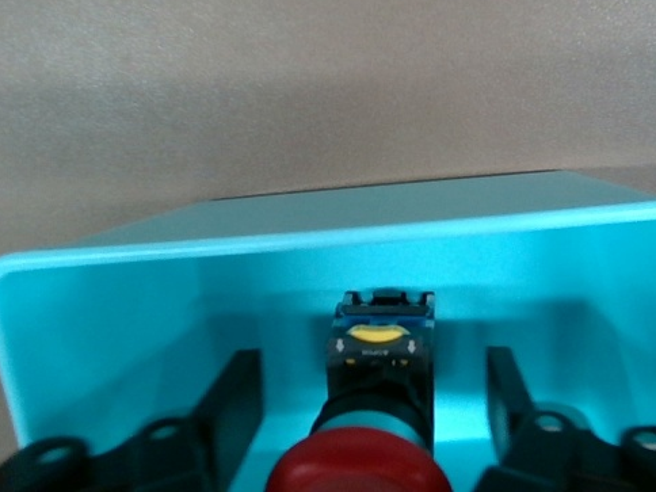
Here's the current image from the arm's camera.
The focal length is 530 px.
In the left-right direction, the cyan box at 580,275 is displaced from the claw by 6.4 cm right.
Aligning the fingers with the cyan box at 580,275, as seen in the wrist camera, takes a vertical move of 3.0 cm up.
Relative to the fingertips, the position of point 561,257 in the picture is higher.
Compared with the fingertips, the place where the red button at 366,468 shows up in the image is lower.
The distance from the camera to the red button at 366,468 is 9.2 cm.
